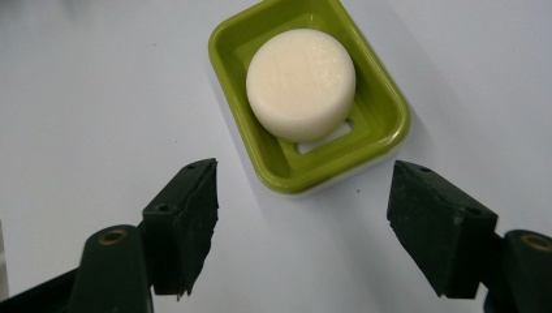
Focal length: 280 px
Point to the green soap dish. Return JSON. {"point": [384, 98]}
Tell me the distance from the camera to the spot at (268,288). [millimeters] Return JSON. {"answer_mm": 180}
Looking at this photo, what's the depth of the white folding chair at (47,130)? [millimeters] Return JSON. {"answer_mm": null}
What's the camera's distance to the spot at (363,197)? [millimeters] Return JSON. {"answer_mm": 182}
